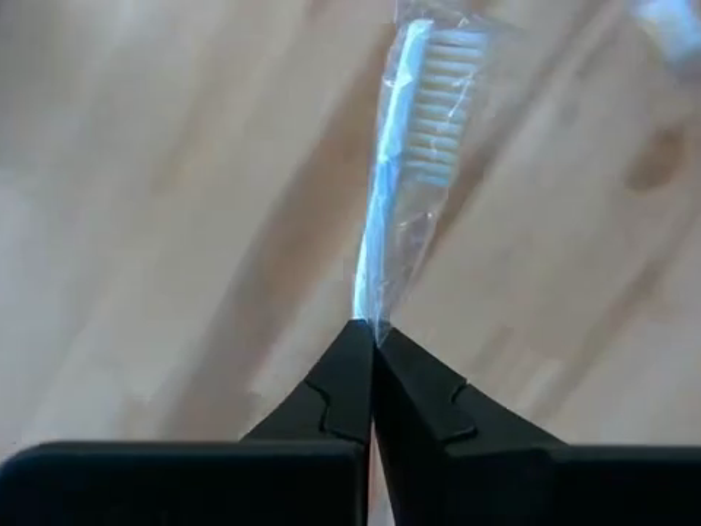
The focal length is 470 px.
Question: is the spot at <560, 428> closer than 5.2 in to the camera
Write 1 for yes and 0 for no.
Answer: 0

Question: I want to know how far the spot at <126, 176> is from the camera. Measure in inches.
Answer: 10.9 in

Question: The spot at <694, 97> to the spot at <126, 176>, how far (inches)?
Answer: 12.0 in

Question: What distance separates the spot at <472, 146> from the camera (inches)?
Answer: 9.9 in

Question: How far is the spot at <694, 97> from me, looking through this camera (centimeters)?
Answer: 23.9 cm

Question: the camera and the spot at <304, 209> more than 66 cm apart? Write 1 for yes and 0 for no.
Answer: 0

